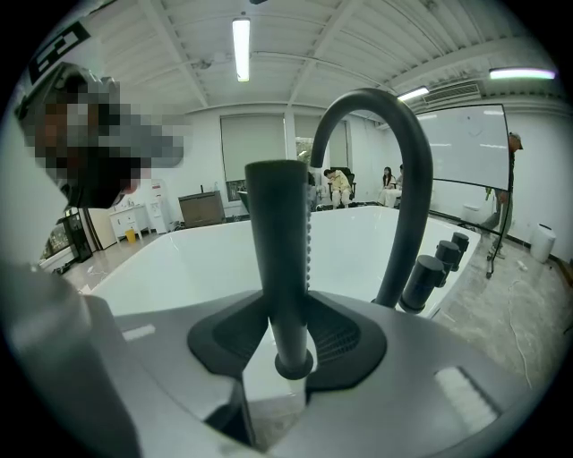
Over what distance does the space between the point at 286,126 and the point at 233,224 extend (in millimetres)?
3098

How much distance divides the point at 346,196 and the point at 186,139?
372.3 centimetres

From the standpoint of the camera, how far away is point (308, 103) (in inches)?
96.76

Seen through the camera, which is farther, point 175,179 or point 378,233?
point 175,179

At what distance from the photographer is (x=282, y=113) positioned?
2.649m

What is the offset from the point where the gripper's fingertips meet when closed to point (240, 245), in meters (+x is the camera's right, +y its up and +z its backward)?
(-0.261, -0.060, -0.604)

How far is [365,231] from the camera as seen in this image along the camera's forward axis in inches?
33.65

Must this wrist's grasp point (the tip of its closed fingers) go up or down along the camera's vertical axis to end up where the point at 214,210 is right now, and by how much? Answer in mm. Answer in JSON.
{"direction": "up", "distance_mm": 338}

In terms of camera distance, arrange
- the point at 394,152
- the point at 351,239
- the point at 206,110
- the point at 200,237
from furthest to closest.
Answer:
the point at 394,152
the point at 206,110
the point at 351,239
the point at 200,237

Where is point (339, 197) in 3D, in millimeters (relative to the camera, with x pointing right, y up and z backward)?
(1073, 590, -2712)

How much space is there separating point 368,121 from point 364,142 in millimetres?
753

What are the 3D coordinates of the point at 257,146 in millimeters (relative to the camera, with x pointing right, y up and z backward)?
(-739, 1842, -2829)

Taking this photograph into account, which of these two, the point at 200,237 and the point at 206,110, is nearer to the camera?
the point at 200,237

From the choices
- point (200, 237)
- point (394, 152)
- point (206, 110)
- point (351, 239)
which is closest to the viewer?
point (200, 237)

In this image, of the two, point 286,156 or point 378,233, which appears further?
point 286,156

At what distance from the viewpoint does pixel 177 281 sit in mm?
571

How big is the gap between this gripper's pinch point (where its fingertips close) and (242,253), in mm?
672

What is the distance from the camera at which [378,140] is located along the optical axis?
10.645ft

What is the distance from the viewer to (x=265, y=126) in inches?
107.31

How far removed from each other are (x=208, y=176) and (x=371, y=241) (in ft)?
10.586

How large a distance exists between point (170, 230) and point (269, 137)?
313.1 centimetres

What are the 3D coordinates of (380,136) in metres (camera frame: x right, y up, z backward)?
(2.800, 2.734, -3.218)

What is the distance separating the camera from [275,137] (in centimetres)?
285.3

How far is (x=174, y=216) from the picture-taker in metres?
2.609

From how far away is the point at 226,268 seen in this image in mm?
710

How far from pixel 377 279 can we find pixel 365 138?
4.059 meters

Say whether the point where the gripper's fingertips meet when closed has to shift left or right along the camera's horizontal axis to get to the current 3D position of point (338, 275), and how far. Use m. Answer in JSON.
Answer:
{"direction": "right", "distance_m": 0.349}
